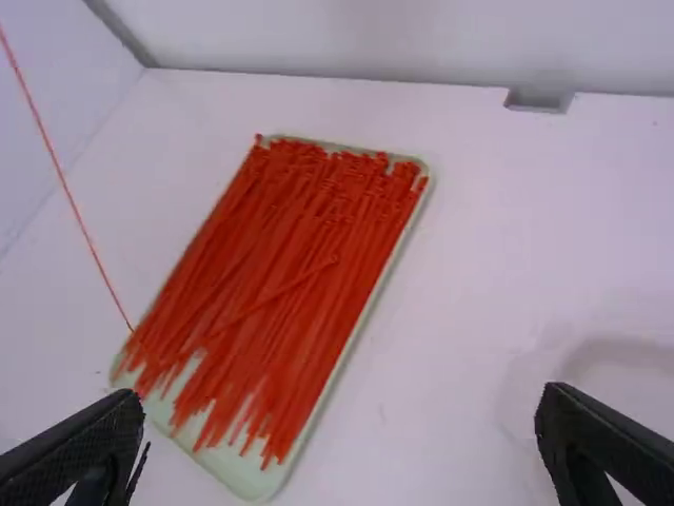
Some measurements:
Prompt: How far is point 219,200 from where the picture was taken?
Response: The depth is 0.539 m.

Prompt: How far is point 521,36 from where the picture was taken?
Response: The depth is 0.429 m.

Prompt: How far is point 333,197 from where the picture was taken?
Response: The depth is 0.474 m.

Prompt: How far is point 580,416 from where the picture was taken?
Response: The depth is 0.078 m.

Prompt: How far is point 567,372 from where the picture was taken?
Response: The depth is 0.314 m.

